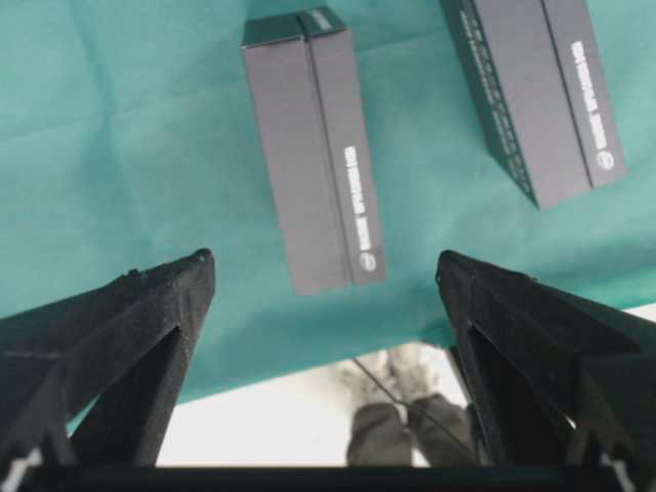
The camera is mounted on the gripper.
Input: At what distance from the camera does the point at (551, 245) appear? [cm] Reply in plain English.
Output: From the viewpoint of this photo, the point at (551, 245) is 47.9 cm away.
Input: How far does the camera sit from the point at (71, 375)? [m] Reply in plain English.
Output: The distance from the camera to the point at (71, 375) is 0.104 m.
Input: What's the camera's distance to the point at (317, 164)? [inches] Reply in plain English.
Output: The point at (317, 164) sits 13.5 in from the camera.
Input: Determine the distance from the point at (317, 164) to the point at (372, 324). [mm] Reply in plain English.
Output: The point at (372, 324) lies at a distance from the point at (317, 164) of about 182 mm.
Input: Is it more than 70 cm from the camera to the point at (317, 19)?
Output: no
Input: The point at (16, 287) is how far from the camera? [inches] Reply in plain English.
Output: In camera coordinates, the point at (16, 287) has a depth of 17.6 in.
